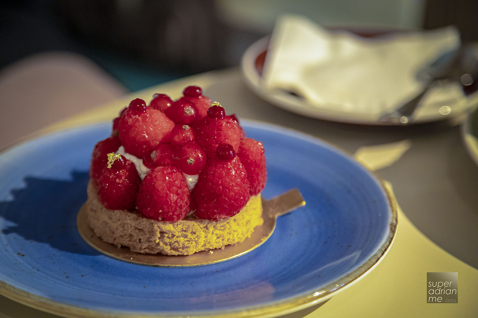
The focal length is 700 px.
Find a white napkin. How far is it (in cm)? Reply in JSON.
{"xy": [352, 65], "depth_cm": 43.5}
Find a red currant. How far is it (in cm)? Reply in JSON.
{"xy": [159, 156], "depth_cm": 28.0}
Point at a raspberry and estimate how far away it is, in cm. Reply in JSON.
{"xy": [220, 189], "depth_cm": 27.6}
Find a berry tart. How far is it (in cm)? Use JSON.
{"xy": [175, 177], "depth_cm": 27.5}
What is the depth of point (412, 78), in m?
0.427
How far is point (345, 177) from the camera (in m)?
0.321
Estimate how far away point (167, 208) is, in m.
0.274
